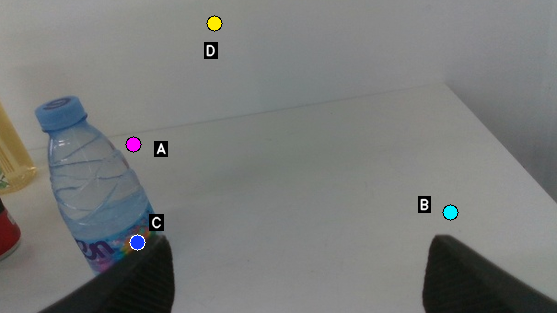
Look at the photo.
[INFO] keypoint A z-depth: 0.621 m
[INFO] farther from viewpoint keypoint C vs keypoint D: keypoint D
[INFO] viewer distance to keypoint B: 0.387 m
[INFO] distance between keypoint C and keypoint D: 0.349 m
